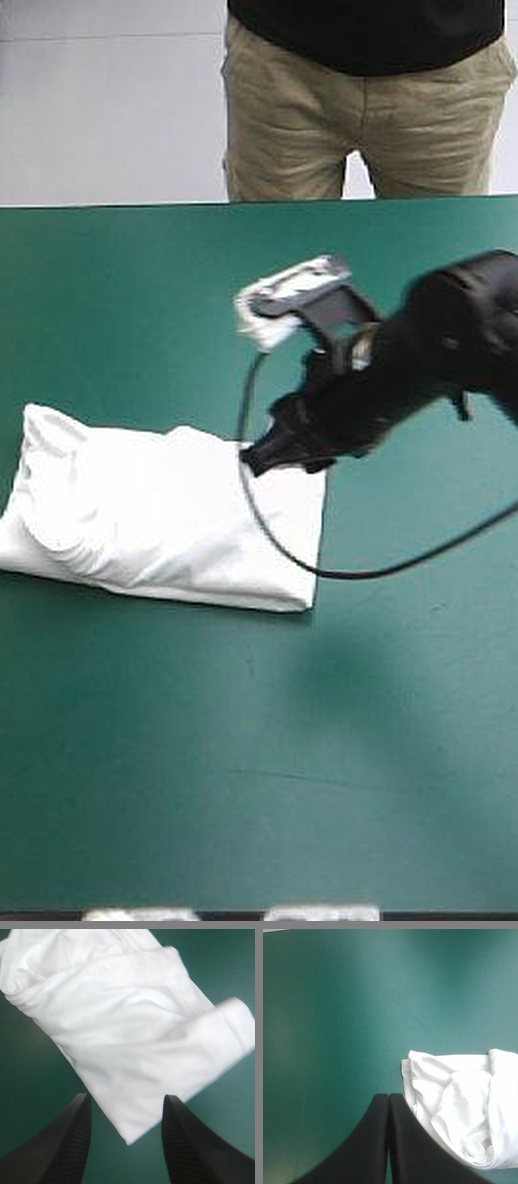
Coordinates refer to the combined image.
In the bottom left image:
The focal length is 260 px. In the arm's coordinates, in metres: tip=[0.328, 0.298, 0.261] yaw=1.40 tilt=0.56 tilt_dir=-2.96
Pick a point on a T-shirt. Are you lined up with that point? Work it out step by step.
T-shirt: at (124, 1030)
Where the gripper would land: (155, 1099)
Gap right in the image: about -0.033 m
Gap up in the image: about 0.073 m
Image right, in the arm's axes = (cos(yaw), sin(yaw)) = (cos(1.40), sin(1.40)) = (0.170, 0.985)
Image up, in the arm's axes = (-sin(yaw), cos(yaw)) = (-0.985, 0.170)
Move = gap right * image right + gap up * image up = -0.033 * (0.170, 0.985) + 0.073 * (-0.985, 0.170) = (-0.078, -0.020) m
New position = tip + move = (0.328, 0.298) + (-0.078, -0.020) = (0.250, 0.278) m
Distance to move = sqrt((-0.078)^2 + (-0.020)^2) = 0.081 m
Lined up (within 0.02 m)? 0.081 >= 0.02, so no
